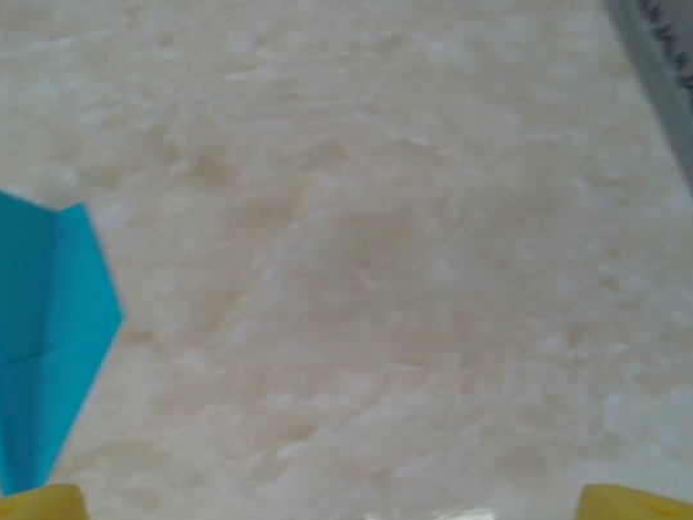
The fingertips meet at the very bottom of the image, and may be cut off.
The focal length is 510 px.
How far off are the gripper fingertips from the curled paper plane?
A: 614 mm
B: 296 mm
B
